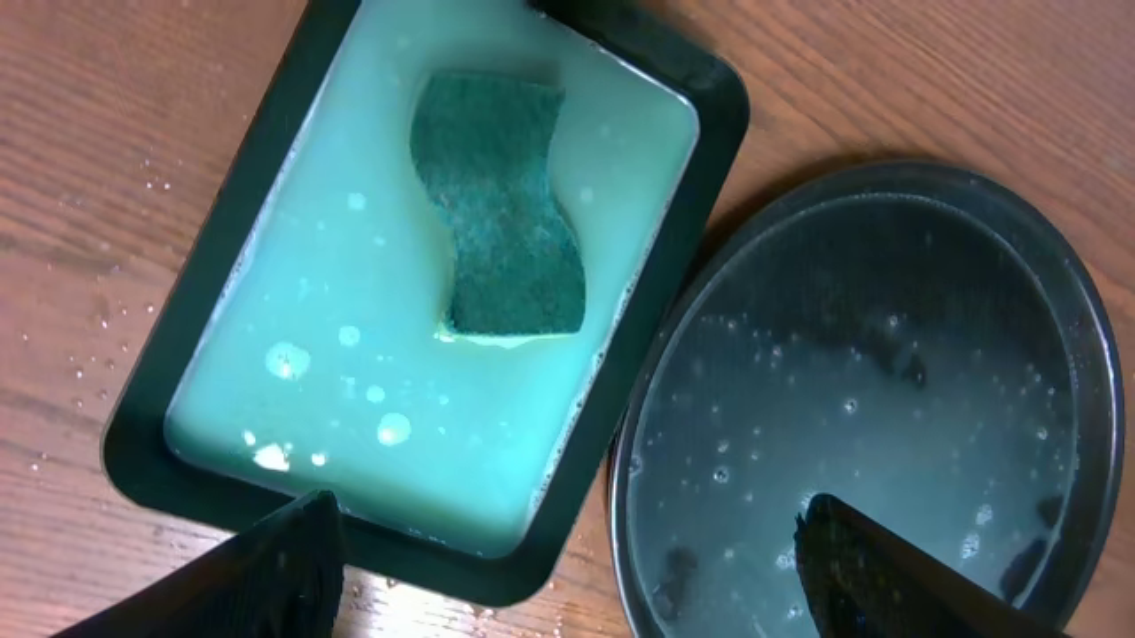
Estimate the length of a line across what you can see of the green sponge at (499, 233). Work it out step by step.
Physical span ≈ 11.3 cm
Endpoints: (479, 71), (513, 335)
Span in pixels = √((513 - 479)² + (335 - 71)²) = 266 px
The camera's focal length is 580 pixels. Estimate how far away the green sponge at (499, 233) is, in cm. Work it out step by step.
Depth = focal length × physical span / span in pixels = 580 × 11.3 / 266 = 24.6 cm
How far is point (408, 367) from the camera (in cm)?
26.9
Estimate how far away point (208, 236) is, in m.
0.241
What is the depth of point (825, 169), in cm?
33.2
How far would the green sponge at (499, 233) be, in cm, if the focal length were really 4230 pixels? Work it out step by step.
Depth = focal length × physical span / span in pixels = 4230 × 11.3 / 266 = 179.7 cm
